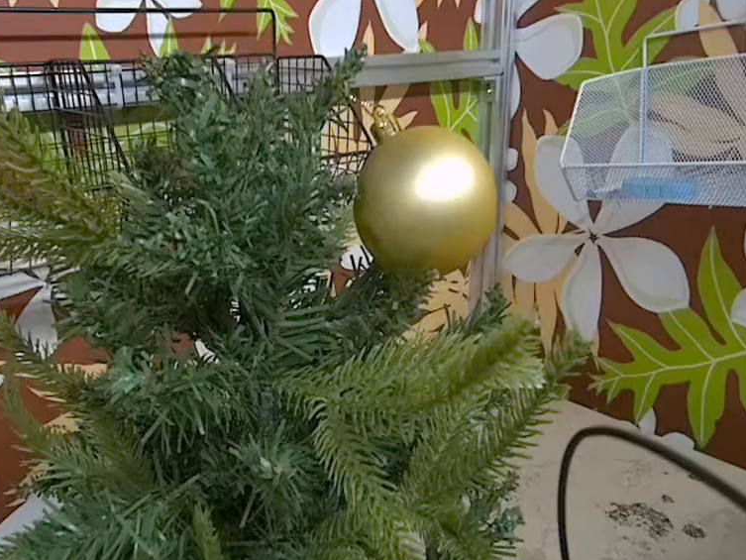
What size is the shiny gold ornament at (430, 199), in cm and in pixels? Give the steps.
Real size ≈ 5.5 cm
Endpoints: (356, 199), (496, 199)
Apparent size = 496 - 356 = 140 px
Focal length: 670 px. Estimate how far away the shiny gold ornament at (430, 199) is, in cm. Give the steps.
Distance = focal length * real size / apparent size = 670 * 5.5 / 140 = 26.3 cm
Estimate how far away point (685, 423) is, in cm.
80.9
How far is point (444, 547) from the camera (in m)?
0.28
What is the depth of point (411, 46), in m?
0.80
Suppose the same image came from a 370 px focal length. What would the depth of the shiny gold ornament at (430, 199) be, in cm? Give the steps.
Distance = focal length * real size / apparent size = 370 * 5.5 / 140 = 14.5 cm
